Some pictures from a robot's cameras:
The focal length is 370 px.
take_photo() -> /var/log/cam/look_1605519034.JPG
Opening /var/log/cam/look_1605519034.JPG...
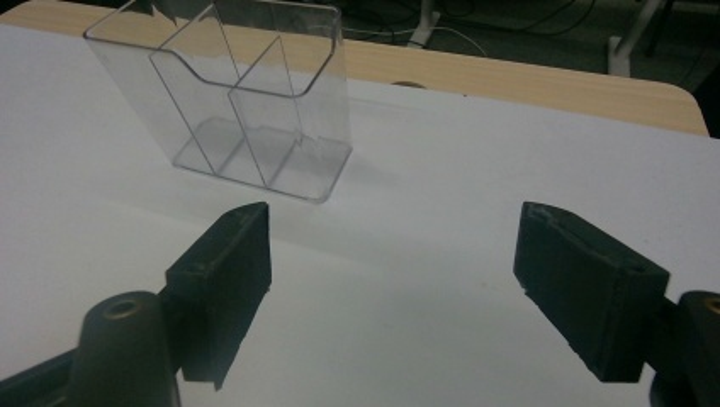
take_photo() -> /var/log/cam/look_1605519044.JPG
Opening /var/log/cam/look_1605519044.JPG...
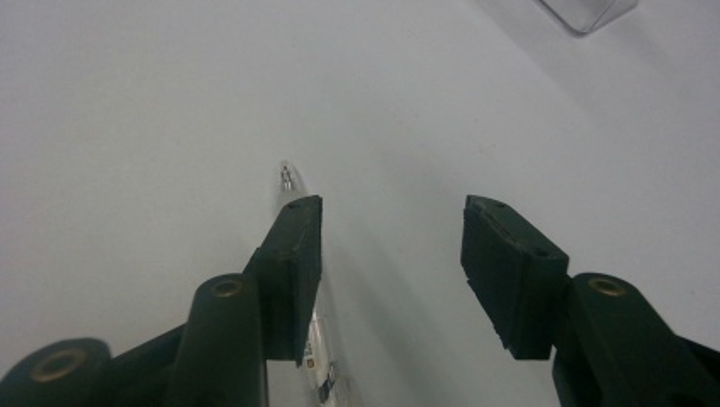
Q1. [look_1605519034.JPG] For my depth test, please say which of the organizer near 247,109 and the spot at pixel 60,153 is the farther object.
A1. The spot at pixel 60,153.

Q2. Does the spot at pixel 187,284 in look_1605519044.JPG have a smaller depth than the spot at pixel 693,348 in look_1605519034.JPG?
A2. No.

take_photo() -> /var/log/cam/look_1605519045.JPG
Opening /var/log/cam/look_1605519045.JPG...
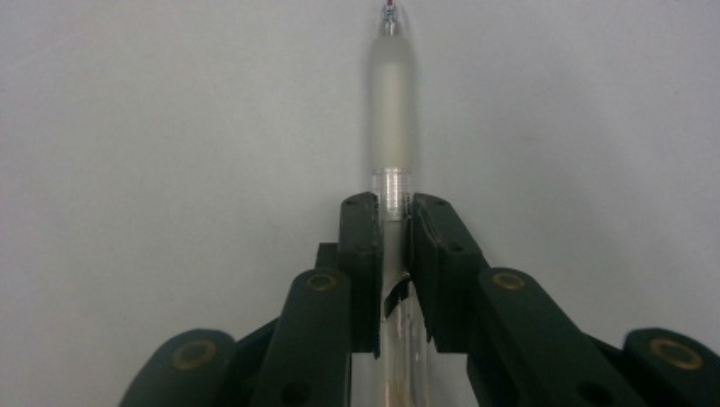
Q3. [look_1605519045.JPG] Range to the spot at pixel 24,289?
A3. 11 centimetres.

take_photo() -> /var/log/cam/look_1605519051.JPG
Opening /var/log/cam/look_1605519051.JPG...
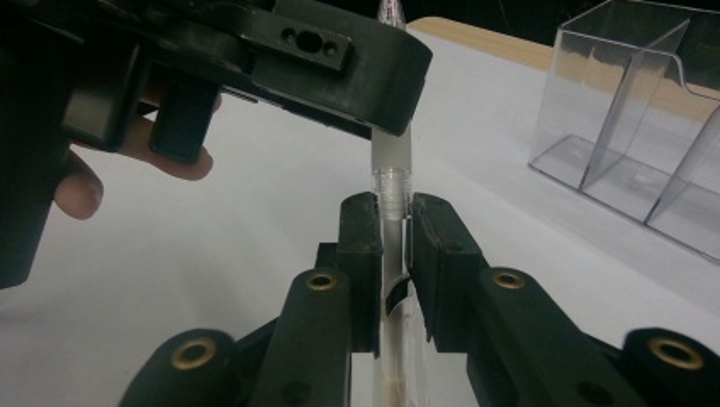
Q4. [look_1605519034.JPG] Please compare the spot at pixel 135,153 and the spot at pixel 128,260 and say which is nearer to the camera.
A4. The spot at pixel 128,260.

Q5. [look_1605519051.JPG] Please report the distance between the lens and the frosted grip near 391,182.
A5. 9 centimetres.

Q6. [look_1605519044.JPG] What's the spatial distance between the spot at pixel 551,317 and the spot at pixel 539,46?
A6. 19 centimetres.

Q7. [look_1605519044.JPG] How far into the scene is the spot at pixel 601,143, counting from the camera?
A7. 19 centimetres.

